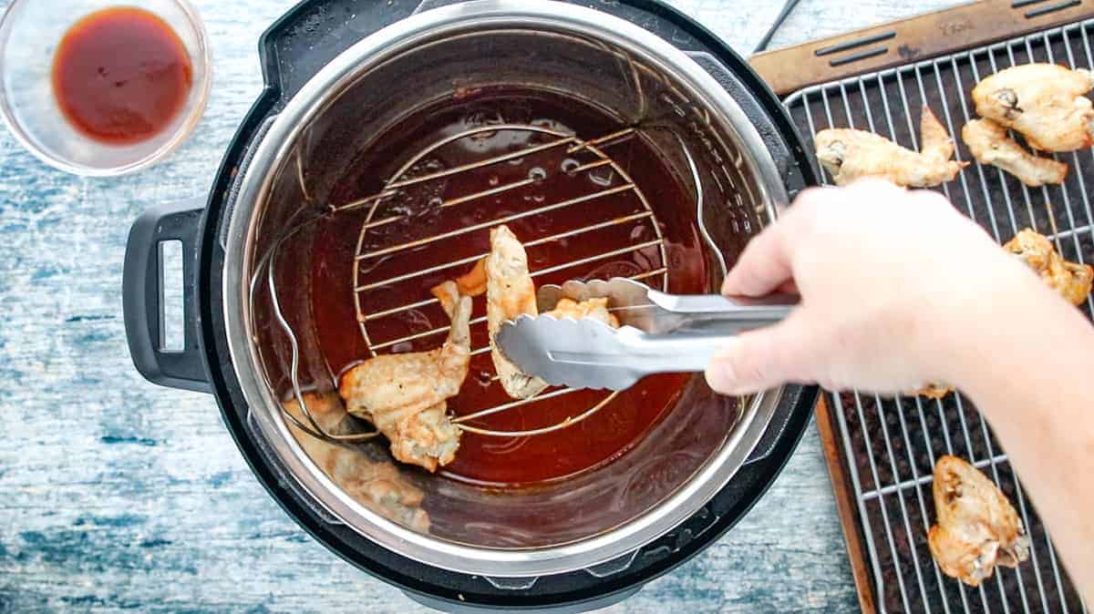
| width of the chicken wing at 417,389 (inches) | 2.3 |
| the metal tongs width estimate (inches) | 1.6 |
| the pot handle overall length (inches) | 3.2 |
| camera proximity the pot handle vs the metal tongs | metal tongs |
